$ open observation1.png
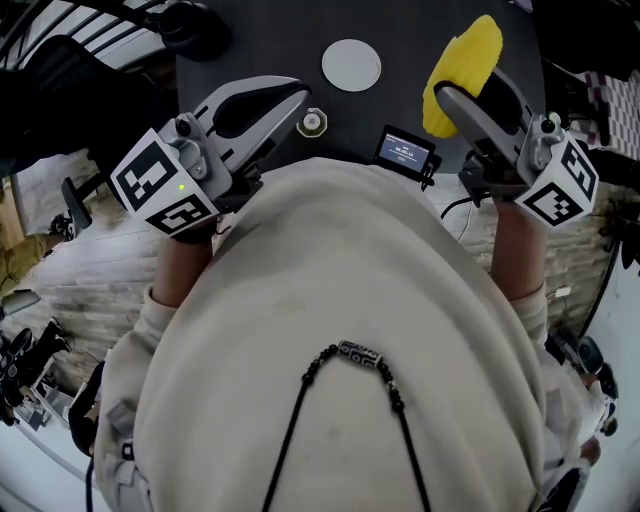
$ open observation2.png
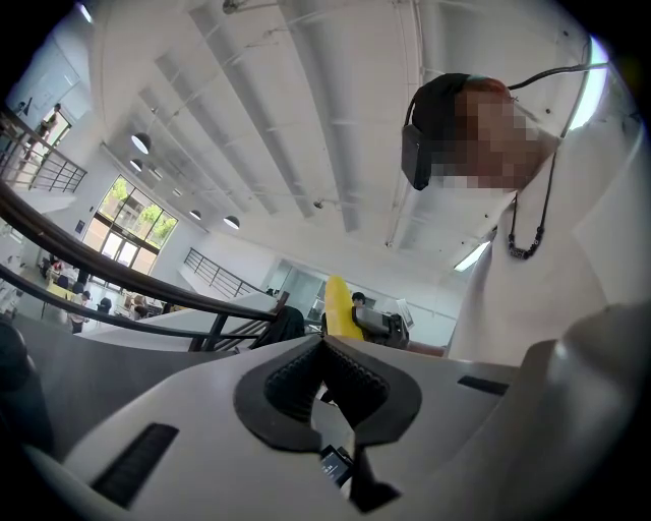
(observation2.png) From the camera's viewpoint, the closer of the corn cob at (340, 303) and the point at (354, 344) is the point at (354, 344).
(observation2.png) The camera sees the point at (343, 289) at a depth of 24.5 centimeters.
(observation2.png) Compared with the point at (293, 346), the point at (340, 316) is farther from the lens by 11.9 centimeters.
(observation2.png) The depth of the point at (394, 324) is 26.1 centimeters.
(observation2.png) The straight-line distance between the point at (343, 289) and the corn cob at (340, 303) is 2.9 centimeters.
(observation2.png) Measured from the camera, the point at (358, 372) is 6.9 centimeters away.
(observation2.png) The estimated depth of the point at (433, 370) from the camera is 5.5 centimeters.
